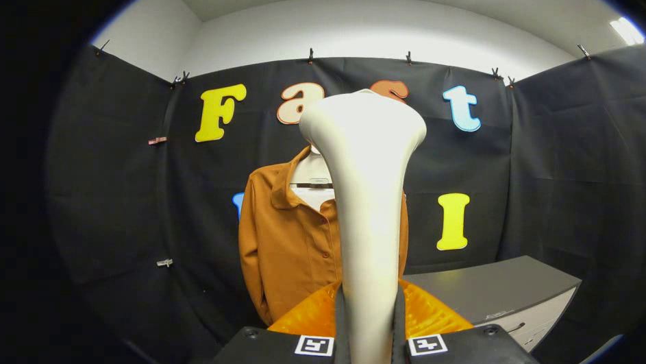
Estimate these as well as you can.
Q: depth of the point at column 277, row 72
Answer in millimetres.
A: That's 1003 mm.
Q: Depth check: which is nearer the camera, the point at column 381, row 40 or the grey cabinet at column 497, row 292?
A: The grey cabinet at column 497, row 292, I think.
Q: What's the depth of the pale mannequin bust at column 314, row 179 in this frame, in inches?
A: The depth is 21.7 in.
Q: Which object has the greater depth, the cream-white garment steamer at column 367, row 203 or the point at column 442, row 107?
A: Looks like the point at column 442, row 107.
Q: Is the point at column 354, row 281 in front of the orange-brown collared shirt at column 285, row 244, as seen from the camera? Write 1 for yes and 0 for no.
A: 1
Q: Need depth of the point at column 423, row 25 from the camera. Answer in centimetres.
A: Approximately 100.3 cm.
